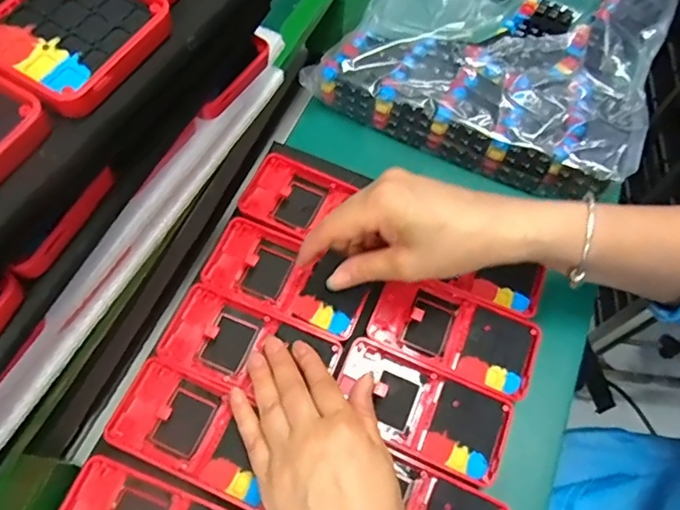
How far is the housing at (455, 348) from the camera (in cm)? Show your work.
Edges: (377, 300), (532, 366)
Real size ≈ 12.5 cm
Size in the image = sqrt((532 - 377)^2 + (366 - 300)^2) = 168 px
Focal length ≈ 530 px
Distance from the camera = focal length * real size / size in the image = 530 * 12.5 / 168 = 39.4 cm
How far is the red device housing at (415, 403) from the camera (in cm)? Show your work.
Edges: (337, 373), (504, 446)
Real size ≈ 12.8 cm
Size in the image = sqrt((504 - 337)^2 + (446 - 373)^2) = 182 px
Distance from the camera = focal length * real size / size in the image = 530 * 12.8 / 182 = 37.3 cm
